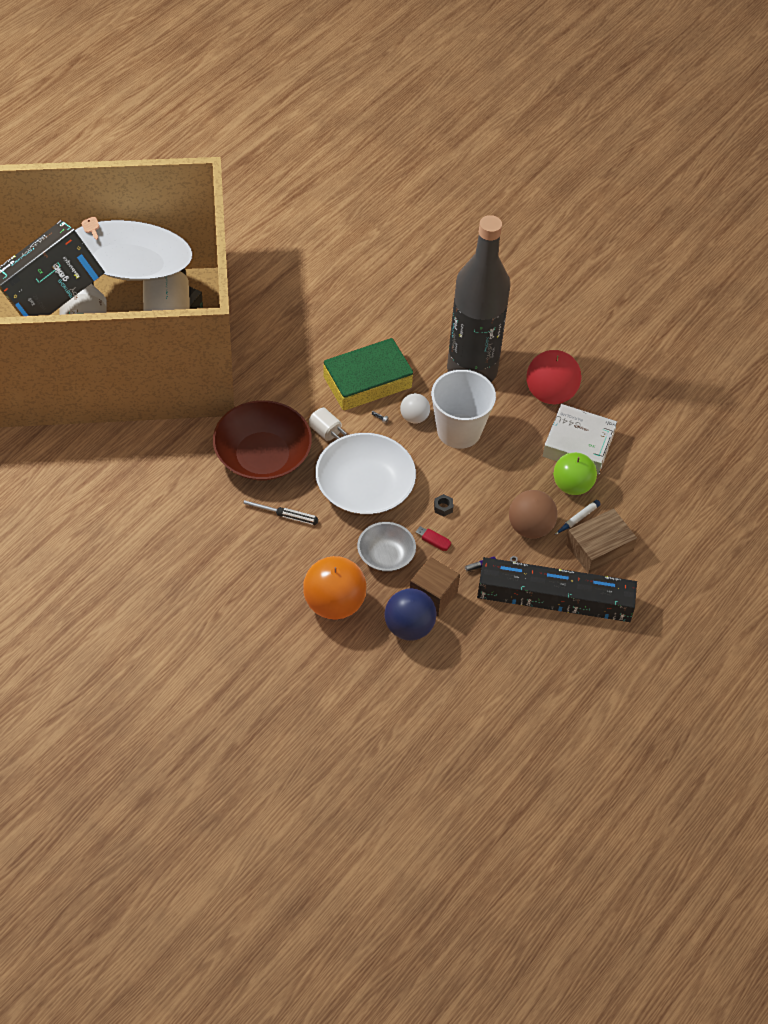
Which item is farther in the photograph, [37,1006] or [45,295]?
[45,295]

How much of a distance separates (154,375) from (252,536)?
0.866ft

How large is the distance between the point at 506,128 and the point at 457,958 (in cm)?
142.4

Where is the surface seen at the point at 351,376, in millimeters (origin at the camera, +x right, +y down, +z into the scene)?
(-47, -196, 2438)

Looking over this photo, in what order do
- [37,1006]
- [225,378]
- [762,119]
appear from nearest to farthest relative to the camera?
[37,1006] → [225,378] → [762,119]

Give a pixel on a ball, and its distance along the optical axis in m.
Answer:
(533,514), 2.282 m

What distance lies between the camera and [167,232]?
2.47m

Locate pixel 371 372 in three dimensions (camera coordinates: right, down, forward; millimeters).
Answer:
(-18, -202, 2444)

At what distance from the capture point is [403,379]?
2.45 metres

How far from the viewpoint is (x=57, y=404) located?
2376 mm

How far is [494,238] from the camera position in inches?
89.00

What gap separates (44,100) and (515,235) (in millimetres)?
820

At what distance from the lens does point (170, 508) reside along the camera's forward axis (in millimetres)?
2338

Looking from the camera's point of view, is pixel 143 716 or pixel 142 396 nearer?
pixel 143 716

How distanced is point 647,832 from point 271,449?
75.3 centimetres

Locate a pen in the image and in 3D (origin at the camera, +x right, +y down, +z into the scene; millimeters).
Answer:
(579, 516), at (272, 6, 2345)

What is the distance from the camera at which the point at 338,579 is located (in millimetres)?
2192

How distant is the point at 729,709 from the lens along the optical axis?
86.24 inches

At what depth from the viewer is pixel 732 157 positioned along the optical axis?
109.56 inches
